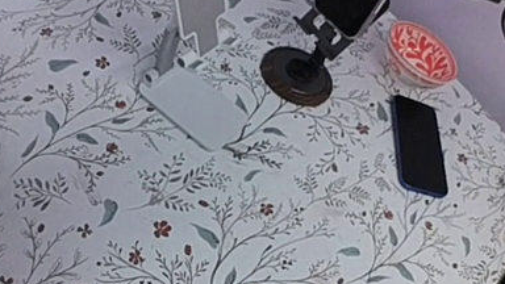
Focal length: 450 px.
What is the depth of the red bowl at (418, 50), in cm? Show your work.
Actual size ~ 11.3 cm
Edge pixels: (390, 32), (454, 78)
Size in the image = sqrt((454 - 390)**2 + (78 - 32)**2) = 79 px
Distance = focal length * actual size / size in the image = 450 * 11.3 / 79 = 64.4 cm
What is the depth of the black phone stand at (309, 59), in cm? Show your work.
Actual size ~ 10.0 cm
Edge pixels: (280, 96), (334, 29)
Size in the image = sqrt((334 - 280)**2 + (96 - 29)**2) = 86 px
Distance = focal length * actual size / size in the image = 450 * 10.0 / 86 = 52.3 cm
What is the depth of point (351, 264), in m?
0.434
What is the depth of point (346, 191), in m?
0.482
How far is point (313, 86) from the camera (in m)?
0.535
